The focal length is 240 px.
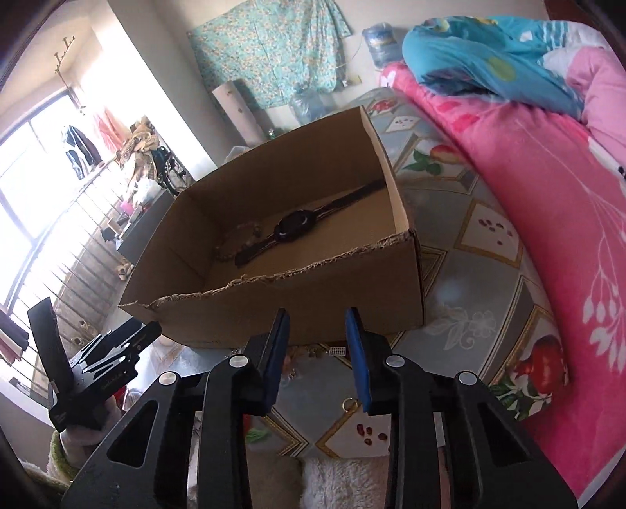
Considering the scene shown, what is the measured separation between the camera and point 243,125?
185.1cm

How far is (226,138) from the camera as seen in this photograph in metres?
1.940

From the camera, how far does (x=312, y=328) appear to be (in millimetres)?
167

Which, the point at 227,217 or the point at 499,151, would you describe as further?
the point at 227,217

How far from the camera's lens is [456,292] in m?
0.163

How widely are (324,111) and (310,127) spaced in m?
1.942

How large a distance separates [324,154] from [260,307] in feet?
0.752

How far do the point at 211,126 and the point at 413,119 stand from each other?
200.9 centimetres

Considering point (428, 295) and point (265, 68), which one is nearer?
point (428, 295)

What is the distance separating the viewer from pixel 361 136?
0.277m

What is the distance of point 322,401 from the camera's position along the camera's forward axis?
0.506ft

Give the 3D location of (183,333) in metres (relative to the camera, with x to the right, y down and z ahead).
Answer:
(-0.135, 0.076, 0.204)

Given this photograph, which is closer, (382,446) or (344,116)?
(382,446)

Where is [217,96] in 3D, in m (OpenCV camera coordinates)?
(-0.890, -1.404, 1.628)

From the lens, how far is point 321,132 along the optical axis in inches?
10.81

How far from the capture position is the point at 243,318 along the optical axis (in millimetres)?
161

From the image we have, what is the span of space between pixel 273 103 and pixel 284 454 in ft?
7.838

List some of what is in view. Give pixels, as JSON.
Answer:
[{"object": "small gold ring", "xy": [348, 403]}]
